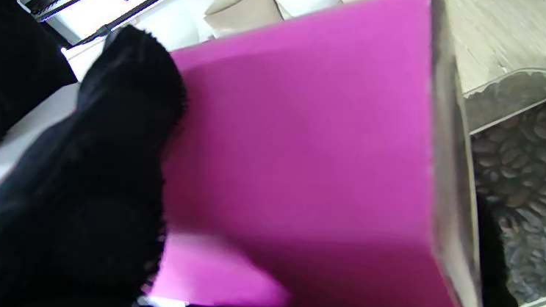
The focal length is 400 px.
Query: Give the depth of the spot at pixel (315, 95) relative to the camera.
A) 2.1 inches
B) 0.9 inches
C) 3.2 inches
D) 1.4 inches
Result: C
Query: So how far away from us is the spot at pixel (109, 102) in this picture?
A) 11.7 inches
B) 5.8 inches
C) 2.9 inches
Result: C
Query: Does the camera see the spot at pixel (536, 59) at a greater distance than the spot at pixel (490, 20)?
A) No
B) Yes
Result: A
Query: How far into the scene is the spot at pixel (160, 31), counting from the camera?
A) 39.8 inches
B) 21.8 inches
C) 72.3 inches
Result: A
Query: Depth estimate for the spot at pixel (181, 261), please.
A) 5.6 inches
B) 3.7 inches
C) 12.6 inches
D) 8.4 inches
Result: B
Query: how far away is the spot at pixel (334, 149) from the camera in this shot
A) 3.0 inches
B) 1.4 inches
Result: A
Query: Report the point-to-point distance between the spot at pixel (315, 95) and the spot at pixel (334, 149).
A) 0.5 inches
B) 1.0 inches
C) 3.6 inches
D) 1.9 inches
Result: A
